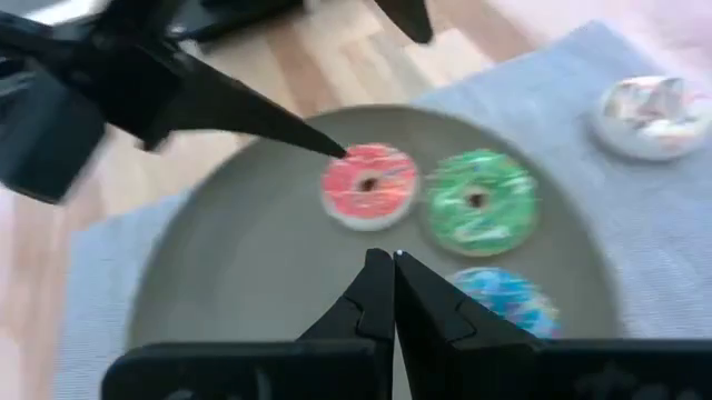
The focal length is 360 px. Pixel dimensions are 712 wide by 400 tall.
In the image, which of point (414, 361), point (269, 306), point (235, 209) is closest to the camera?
point (414, 361)

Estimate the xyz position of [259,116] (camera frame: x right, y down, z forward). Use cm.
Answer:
(-3.4, -3.0, 12.5)

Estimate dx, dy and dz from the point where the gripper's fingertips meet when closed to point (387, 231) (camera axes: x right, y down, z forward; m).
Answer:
(0.004, -0.004, 0.070)

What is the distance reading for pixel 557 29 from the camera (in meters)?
0.24

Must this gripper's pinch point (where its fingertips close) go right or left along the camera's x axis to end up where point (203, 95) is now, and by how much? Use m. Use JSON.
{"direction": "left", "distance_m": 0.056}

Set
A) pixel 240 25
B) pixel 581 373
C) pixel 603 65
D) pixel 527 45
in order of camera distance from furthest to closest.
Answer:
pixel 240 25, pixel 527 45, pixel 603 65, pixel 581 373

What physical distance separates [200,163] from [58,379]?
13.3 cm

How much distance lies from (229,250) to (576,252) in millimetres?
159

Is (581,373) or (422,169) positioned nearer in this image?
(581,373)

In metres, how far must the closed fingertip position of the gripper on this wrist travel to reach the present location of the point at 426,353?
0.04

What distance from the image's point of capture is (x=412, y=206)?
0.592 feet

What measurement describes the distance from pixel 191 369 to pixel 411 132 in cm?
17.2

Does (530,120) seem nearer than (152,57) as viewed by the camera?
No

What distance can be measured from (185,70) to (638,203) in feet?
0.66

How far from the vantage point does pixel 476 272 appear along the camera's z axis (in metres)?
0.15

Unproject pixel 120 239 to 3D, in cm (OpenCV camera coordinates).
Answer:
(-13.9, 2.2, 21.0)

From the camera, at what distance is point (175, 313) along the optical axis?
0.17 meters

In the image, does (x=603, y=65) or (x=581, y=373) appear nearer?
(x=581, y=373)

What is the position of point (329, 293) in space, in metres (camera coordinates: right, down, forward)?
(-0.013, 0.043, 0.169)

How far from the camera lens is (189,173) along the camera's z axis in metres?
0.23

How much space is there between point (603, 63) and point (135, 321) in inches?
11.46

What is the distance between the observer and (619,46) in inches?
8.88

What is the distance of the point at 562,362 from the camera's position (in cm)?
3.5

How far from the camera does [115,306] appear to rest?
0.618ft

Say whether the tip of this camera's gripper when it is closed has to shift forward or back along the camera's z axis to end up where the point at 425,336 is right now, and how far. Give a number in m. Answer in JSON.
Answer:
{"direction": "back", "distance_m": 0.039}

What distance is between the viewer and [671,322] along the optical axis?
0.472 feet

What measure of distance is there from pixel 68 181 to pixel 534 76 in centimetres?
23.9
